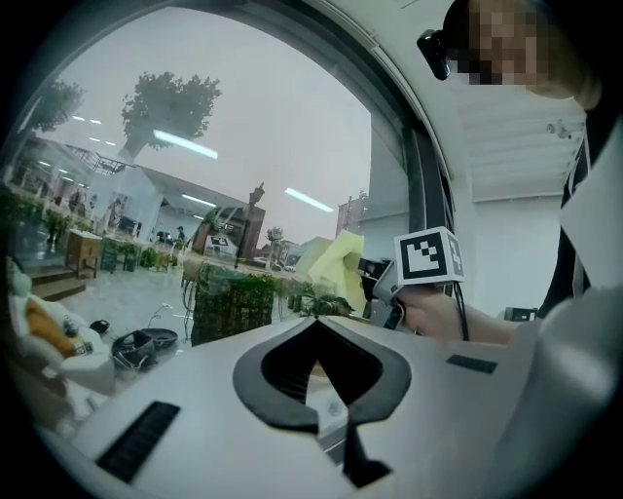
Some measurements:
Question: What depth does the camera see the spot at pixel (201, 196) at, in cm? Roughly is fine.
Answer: The depth is 36 centimetres.

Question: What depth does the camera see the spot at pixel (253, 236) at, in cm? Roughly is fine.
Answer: The depth is 45 centimetres.

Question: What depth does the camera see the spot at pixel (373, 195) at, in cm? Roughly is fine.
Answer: The depth is 76 centimetres.

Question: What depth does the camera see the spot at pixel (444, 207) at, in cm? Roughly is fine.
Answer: The depth is 71 centimetres.

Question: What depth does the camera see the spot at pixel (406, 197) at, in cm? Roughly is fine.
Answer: The depth is 91 centimetres.

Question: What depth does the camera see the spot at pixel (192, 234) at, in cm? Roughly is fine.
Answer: The depth is 35 centimetres.

